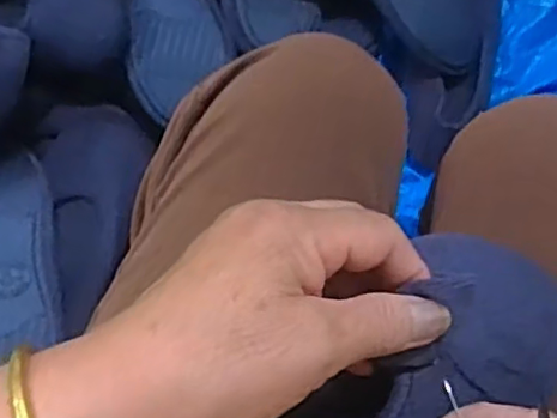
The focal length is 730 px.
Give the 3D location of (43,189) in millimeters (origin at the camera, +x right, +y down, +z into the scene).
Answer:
(-217, -18, 730)

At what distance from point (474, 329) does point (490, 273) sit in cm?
2.8

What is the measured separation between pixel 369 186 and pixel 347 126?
1.26 inches

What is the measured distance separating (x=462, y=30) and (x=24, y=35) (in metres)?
0.44

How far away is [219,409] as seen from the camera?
22.4 centimetres

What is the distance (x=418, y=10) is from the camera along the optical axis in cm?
76.4

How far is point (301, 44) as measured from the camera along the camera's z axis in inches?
14.87

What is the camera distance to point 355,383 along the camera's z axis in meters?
0.32

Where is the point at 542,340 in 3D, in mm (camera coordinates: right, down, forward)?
(111, 55, 294)

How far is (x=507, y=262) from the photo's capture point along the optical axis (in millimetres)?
307

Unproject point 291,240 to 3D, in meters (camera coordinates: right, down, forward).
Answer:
(0.005, 0.010, 0.242)

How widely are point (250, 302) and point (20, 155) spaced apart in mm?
565

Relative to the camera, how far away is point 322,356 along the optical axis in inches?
9.14

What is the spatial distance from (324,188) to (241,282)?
0.451 ft

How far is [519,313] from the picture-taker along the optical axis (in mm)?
296

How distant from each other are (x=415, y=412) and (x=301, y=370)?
81 millimetres

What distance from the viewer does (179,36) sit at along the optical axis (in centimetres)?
72.0

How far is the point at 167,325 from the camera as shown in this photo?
22.8cm
